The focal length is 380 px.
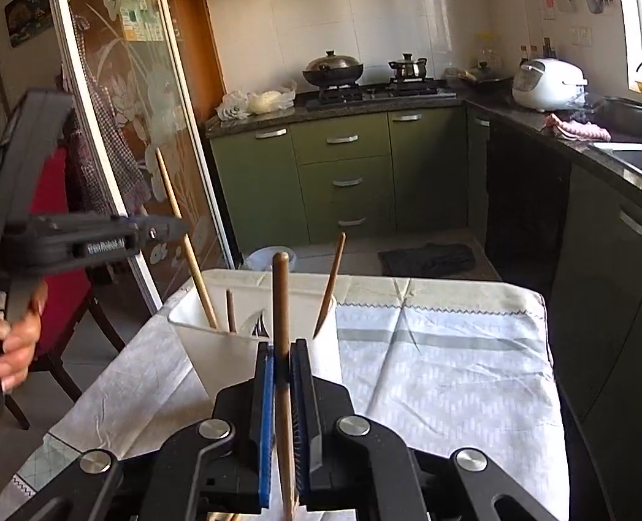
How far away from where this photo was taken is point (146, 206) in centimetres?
115.2

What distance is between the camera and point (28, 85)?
1958mm

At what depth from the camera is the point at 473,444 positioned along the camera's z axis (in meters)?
0.33

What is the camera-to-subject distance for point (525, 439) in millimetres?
316

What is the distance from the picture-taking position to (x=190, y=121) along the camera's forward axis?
61.99 inches

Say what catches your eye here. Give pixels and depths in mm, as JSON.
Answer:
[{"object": "holder", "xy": [216, 350], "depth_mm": 308}]

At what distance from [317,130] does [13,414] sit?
1.91 m

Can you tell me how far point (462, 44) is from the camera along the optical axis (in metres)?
1.94

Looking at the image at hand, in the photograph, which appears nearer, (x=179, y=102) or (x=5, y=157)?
(x=5, y=157)

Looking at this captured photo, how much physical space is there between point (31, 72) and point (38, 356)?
229.5cm

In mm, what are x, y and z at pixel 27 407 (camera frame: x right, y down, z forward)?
(-1357, 702, 1278)

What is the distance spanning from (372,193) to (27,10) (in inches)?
108.07

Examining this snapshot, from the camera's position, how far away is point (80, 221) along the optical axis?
0.18 metres

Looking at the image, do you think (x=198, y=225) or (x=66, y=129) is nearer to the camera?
(x=66, y=129)

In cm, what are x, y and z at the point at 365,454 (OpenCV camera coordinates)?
(1.0, 4.0, 7.2)

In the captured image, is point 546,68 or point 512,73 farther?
point 512,73

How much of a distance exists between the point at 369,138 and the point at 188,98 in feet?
2.85

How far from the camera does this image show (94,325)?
5.897 ft
